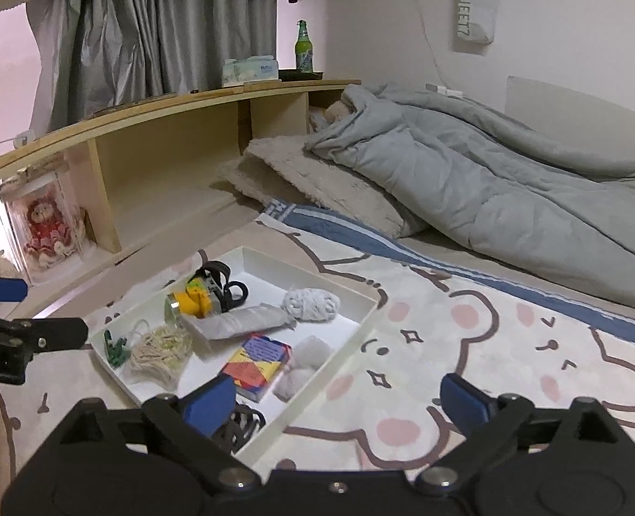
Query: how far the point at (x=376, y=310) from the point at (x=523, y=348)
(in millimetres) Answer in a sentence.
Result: The distance of the point at (x=376, y=310) from the point at (x=523, y=348) is about 226 mm.
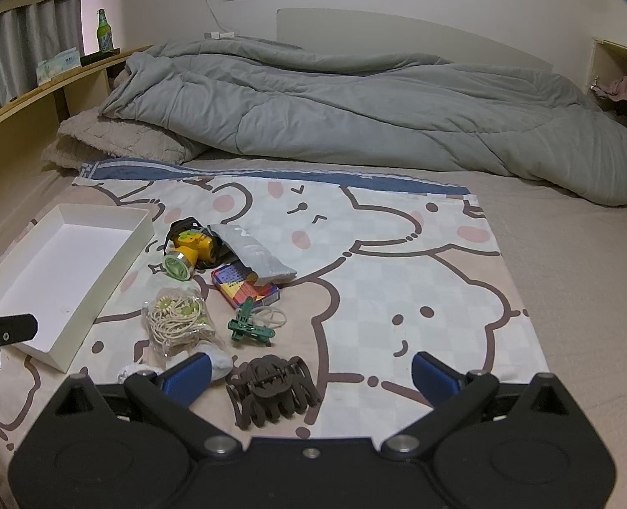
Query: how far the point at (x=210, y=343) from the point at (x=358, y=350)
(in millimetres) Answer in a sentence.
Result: The distance of the point at (x=210, y=343) from the point at (x=358, y=350) is about 171 mm.
